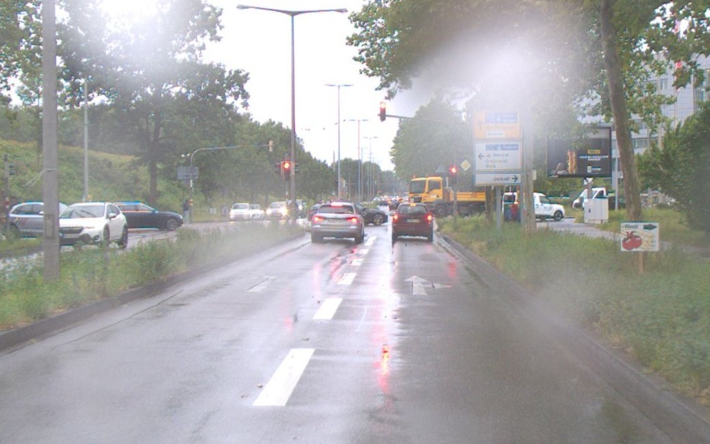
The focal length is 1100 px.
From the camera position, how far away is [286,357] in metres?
10.9

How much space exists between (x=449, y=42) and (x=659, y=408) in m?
28.3

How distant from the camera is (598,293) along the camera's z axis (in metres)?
12.6

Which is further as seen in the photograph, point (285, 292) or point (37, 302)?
point (285, 292)

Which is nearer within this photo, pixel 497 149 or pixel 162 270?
pixel 162 270

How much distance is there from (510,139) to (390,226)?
19.6 feet

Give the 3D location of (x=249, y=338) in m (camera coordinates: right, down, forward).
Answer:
(-1.19, 1.27, 12.63)

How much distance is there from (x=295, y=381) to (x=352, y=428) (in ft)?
6.57

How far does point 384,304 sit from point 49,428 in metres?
37.3

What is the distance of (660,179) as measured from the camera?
44.1 metres

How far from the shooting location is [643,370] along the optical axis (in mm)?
9397

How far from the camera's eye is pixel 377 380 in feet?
32.0

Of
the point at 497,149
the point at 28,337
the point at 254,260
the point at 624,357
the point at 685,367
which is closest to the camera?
the point at 685,367

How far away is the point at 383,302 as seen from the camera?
44.5 meters

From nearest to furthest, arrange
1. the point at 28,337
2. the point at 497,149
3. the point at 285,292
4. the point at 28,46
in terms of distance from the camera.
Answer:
the point at 28,337, the point at 285,292, the point at 28,46, the point at 497,149

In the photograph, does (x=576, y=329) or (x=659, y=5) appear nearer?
(x=576, y=329)

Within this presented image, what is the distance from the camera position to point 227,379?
959 cm

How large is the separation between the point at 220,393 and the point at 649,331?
12.6 feet

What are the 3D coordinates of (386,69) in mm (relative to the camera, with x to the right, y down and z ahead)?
(1294, -6006, 45163)

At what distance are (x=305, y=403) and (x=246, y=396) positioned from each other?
576 mm

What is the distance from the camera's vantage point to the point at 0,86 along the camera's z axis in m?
40.2

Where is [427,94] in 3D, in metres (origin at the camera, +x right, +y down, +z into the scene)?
(2.94, -4.95, 44.59)

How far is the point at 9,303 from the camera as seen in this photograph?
13.0 m
